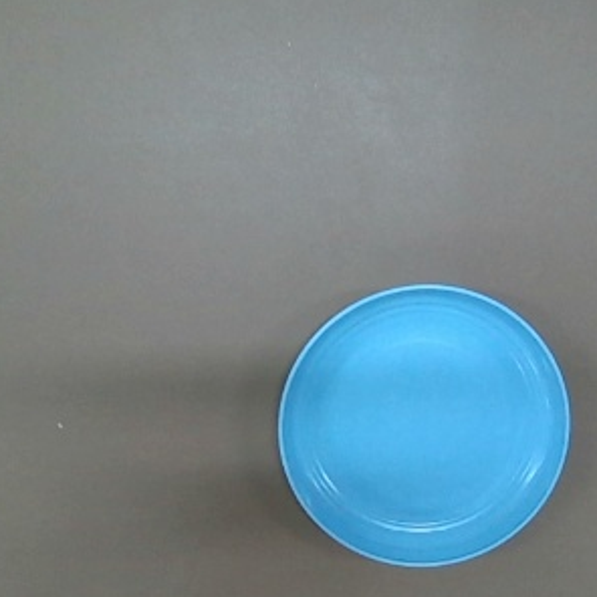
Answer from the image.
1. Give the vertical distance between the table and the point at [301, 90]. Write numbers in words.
zero centimetres
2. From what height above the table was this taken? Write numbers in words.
fifty-four centimetres
